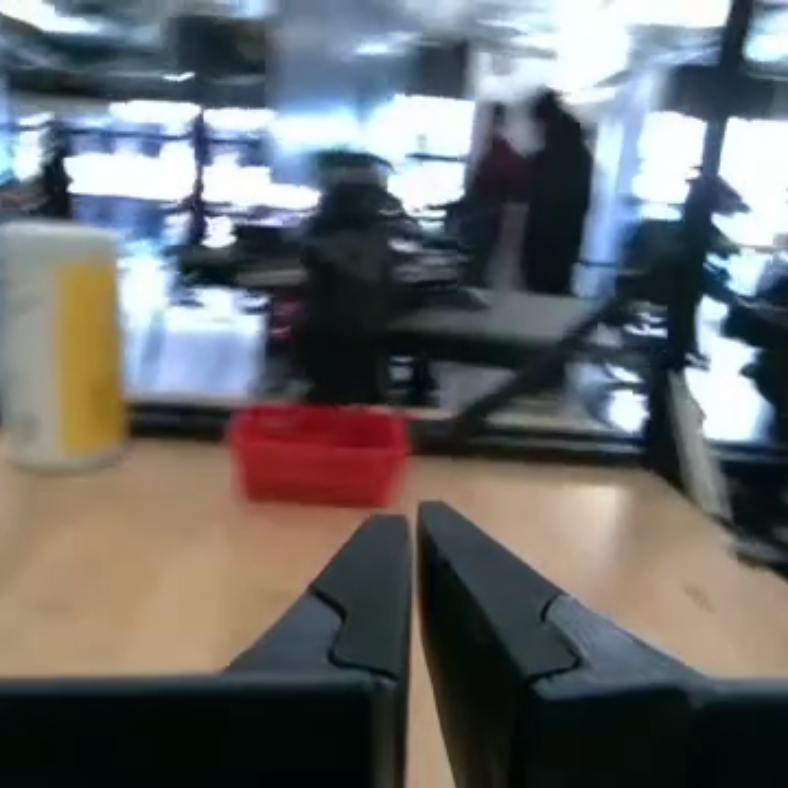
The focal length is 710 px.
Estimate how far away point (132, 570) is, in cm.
48.1
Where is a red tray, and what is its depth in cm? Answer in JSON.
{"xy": [322, 456], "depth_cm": 59.5}
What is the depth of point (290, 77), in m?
3.373
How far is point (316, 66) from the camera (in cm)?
333.7
